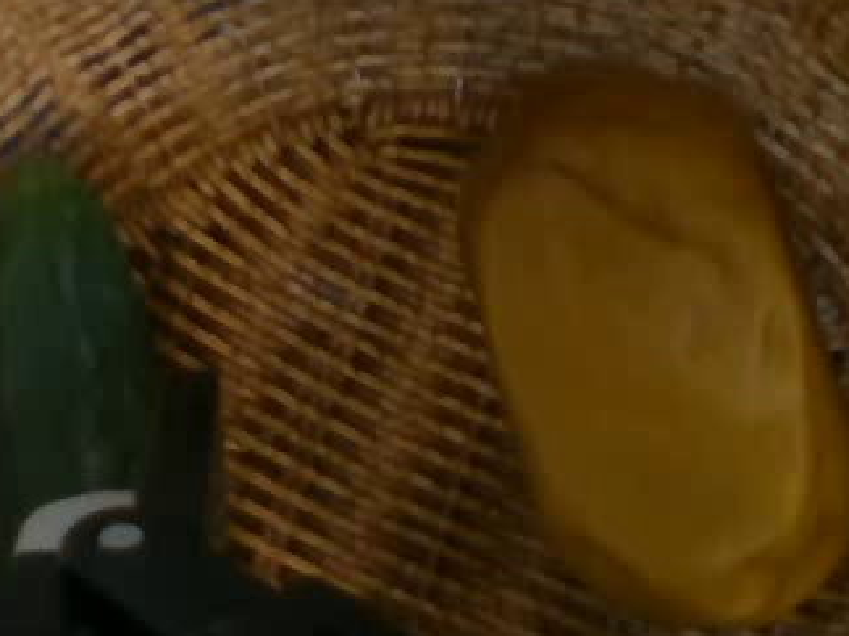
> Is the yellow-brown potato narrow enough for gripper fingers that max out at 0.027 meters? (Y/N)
N
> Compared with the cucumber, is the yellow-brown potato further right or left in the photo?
right
